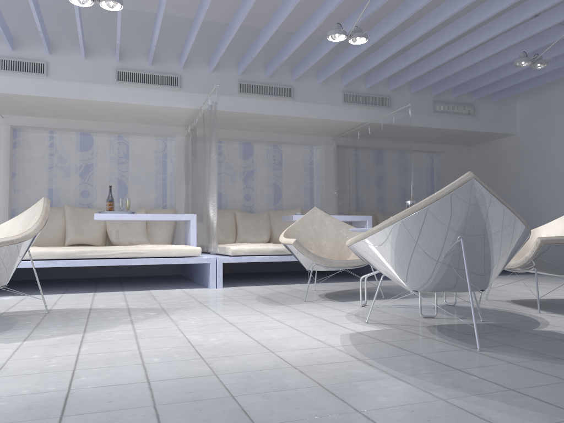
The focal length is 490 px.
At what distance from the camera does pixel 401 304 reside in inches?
137

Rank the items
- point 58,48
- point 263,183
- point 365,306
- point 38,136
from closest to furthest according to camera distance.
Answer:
point 365,306
point 58,48
point 38,136
point 263,183

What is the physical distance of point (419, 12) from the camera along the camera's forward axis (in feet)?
18.6

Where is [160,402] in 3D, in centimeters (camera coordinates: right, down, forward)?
(-35, 56, 143)

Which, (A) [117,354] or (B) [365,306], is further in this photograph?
(B) [365,306]

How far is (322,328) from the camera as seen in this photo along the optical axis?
2.57 metres

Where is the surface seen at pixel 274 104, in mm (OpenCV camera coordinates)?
(-92, -1328, 6054)

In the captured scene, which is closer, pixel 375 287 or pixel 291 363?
pixel 291 363

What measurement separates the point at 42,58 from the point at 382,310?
4.43 meters

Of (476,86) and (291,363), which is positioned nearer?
(291,363)

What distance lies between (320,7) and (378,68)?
231 centimetres

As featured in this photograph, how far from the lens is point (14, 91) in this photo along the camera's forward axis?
5.09m

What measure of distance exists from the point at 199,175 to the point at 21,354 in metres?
3.66

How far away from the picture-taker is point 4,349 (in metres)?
2.14

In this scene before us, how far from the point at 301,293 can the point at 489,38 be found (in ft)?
10.4

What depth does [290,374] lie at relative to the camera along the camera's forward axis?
170cm

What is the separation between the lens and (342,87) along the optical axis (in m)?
6.38

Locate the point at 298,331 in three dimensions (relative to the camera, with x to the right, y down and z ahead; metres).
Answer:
(0.09, 0.61, 2.50)

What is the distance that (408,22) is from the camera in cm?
594

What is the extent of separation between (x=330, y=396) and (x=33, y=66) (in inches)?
199

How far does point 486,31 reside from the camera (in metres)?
4.90

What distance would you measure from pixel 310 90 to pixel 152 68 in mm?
1963

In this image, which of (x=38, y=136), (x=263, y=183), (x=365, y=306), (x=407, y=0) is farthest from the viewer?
(x=263, y=183)
